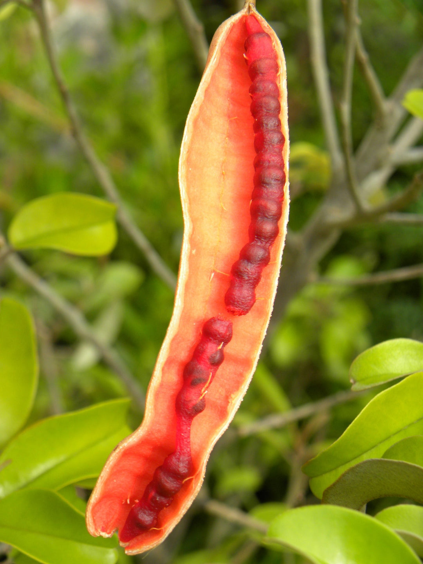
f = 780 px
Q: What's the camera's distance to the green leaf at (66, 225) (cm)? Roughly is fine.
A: About 11 centimetres.
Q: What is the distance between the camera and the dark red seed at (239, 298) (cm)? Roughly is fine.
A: I'd say 7 centimetres.
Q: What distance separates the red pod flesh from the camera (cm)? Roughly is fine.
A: It's about 8 centimetres away.
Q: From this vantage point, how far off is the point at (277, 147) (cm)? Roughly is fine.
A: Roughly 7 centimetres from the viewpoint.
